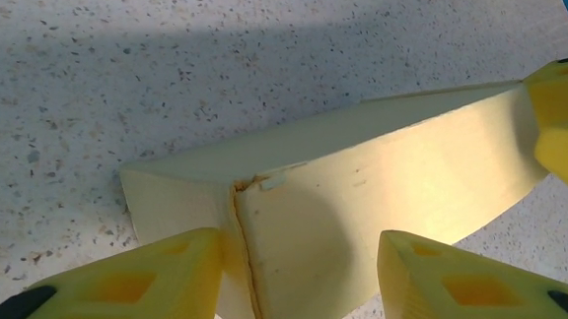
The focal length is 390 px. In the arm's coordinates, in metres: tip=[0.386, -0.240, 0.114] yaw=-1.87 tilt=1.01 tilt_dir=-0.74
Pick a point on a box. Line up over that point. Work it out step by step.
Box: at (374, 188)
Going straight down, the gripper lands at: (300, 249)
Error right in the picture: about 0.022 m
Error up in the picture: about 0.017 m
Picture right, in the arm's axes = (cos(yaw), sin(yaw)) = (cos(-1.87), sin(-1.87)) = (-0.295, -0.956)
Picture up, in the arm's axes = (-sin(yaw), cos(yaw)) = (0.956, -0.295)
Move = error right * picture right + error up * picture up = 0.022 * (-0.295, -0.956) + 0.017 * (0.956, -0.295) = (0.010, -0.026) m
Goal = tip + move = (0.386, -0.240) + (0.010, -0.026) = (0.396, -0.266) m
Length of the move = sqrt(0.010^2 + (-0.026)^2) = 0.028 m
Lined up already (within 0.02 m)? 0.028 >= 0.02, so no
